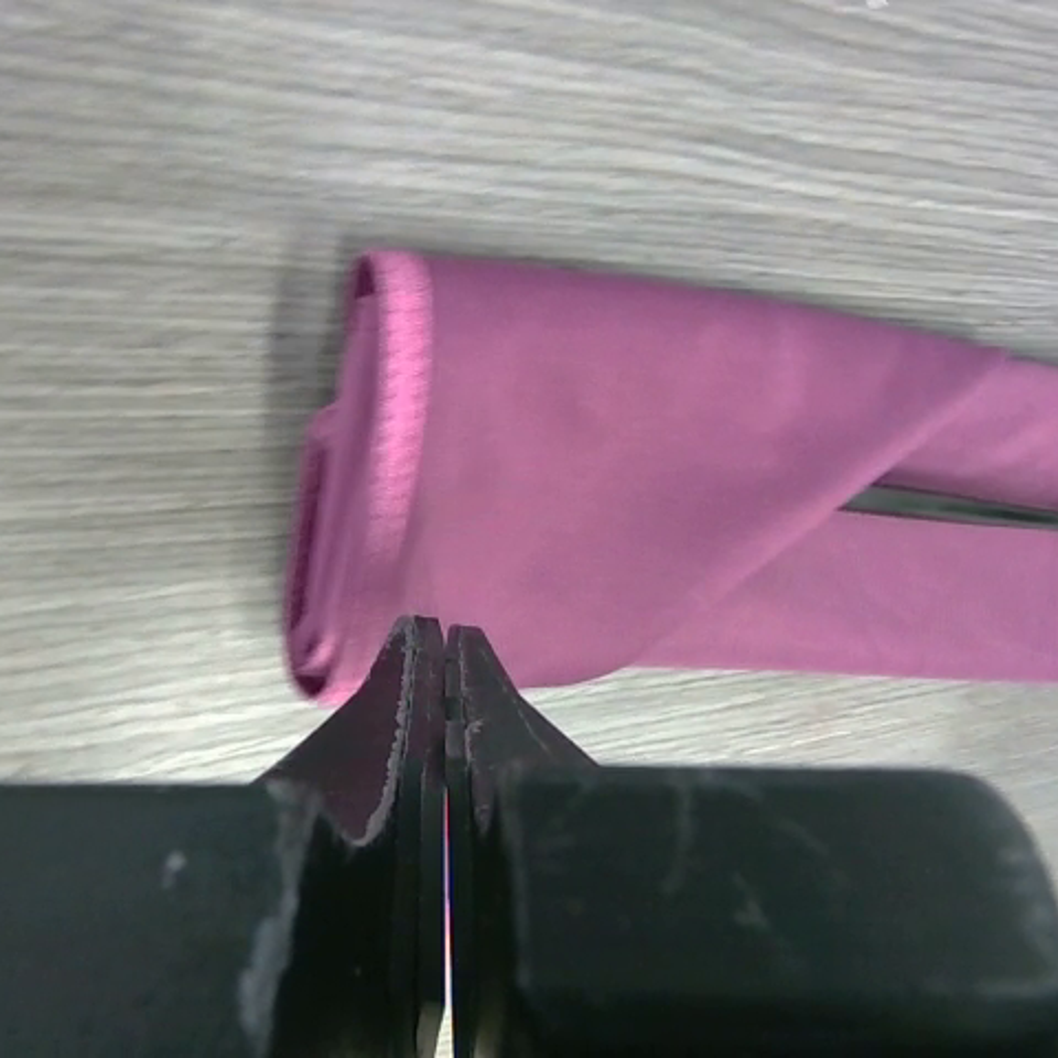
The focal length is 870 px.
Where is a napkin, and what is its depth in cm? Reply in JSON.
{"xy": [598, 468], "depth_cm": 17.4}
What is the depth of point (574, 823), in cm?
3.3
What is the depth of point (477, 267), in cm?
15.9
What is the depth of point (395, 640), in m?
0.135
